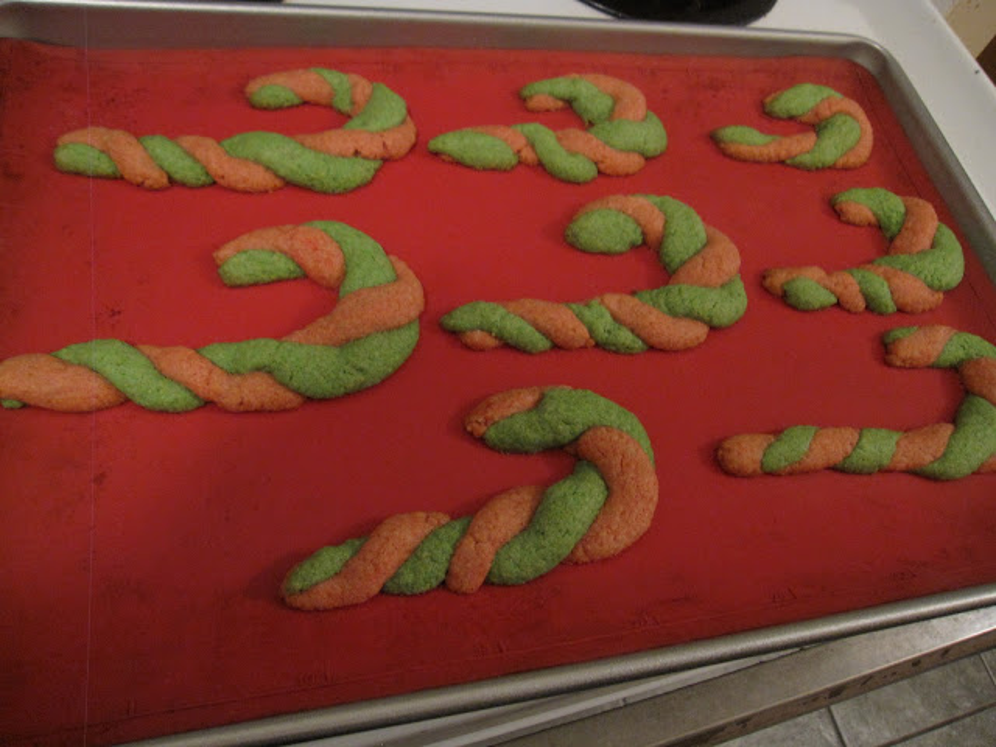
### Quick question, how long is the twisted cookie dough located at 509,515 in millimetres?
around 130 mm

### How wide must the gripper open to fit around the twisted cookie dough located at 509,515 in millimetres?
around 57 mm

### What depth would a depth sensor at the camera report for the twisted cookie dough located at 509,515 in millimetres?
around 291 mm

